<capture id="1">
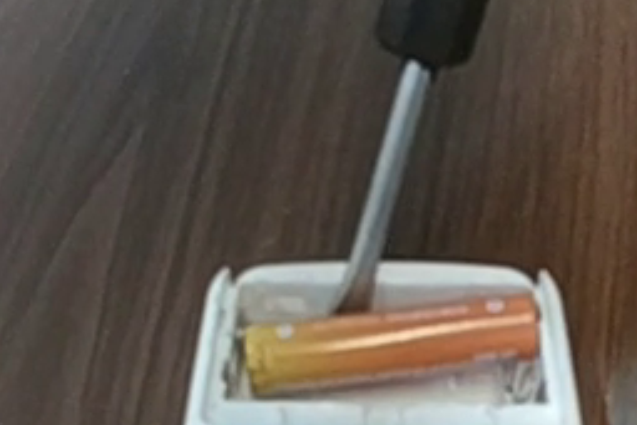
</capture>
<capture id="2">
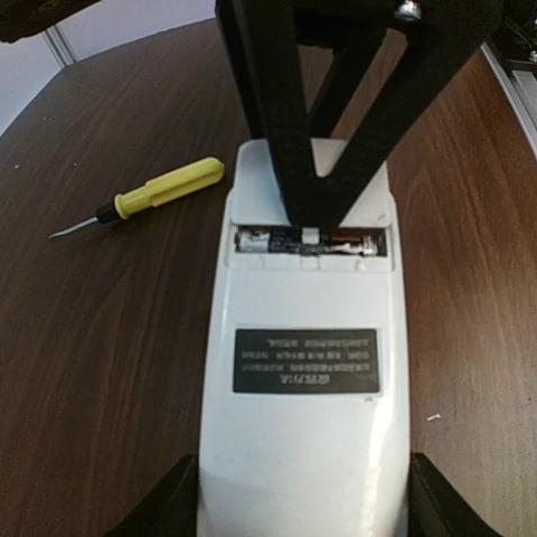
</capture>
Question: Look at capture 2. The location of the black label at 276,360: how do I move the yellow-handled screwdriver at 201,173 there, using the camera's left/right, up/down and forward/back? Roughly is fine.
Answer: 2 inches right, then 4 inches down, then 6 inches back.

